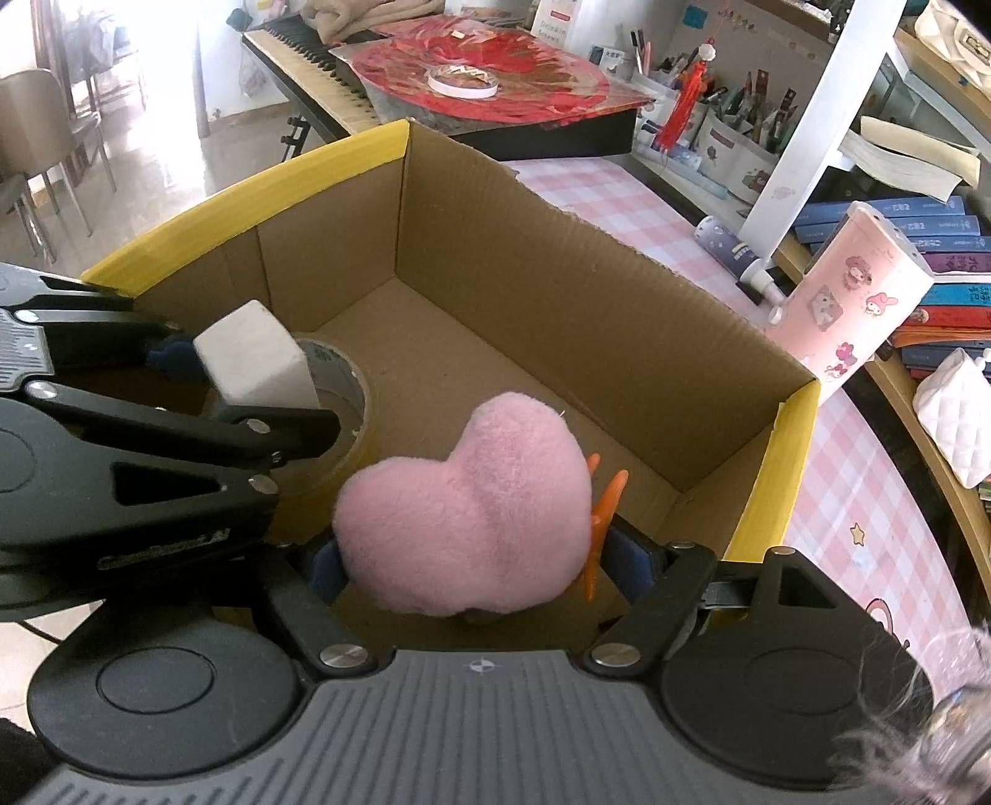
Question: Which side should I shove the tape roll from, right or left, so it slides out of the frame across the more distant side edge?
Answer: left

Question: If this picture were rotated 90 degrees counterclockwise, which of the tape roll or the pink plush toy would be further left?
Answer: the tape roll

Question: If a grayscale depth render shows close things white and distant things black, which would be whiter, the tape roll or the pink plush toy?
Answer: the pink plush toy

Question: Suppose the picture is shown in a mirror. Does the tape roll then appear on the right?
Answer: yes

